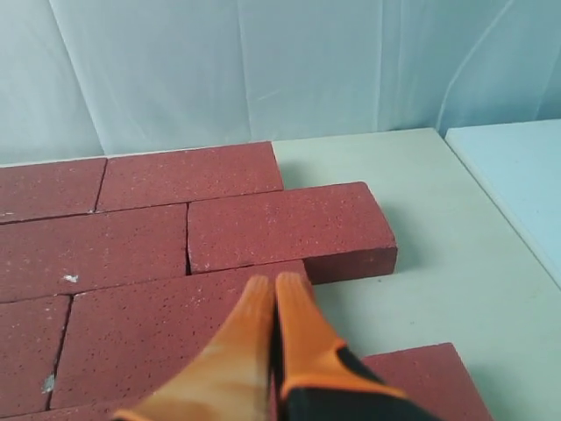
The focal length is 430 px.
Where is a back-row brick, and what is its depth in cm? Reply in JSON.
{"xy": [334, 227], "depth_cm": 50.5}
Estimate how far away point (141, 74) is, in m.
0.652
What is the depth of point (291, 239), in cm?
49.3
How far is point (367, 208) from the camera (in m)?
0.530
